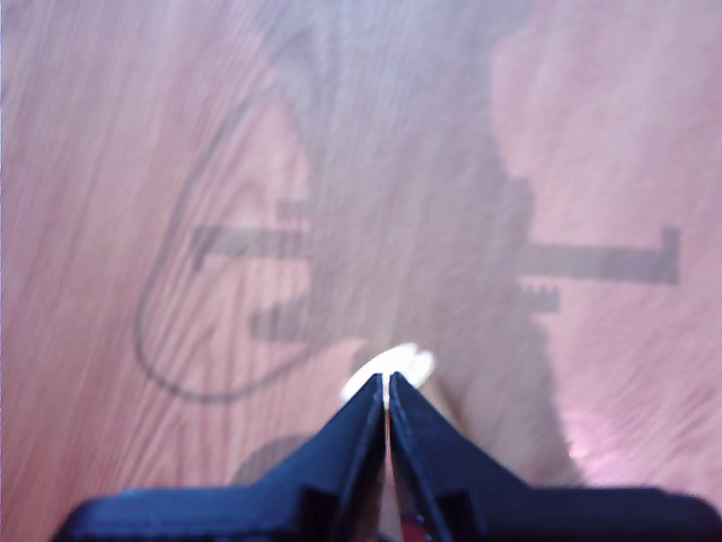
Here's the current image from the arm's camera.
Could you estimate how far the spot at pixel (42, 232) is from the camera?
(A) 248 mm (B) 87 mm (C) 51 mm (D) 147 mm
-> (A)
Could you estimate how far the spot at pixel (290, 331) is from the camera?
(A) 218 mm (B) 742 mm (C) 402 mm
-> (A)
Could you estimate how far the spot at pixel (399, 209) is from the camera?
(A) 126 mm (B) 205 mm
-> (B)
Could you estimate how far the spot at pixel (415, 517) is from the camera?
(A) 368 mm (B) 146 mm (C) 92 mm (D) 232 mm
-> (C)
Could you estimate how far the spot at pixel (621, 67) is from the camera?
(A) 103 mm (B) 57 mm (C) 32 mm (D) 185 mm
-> (D)
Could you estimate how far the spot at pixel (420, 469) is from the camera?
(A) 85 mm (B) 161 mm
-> (A)
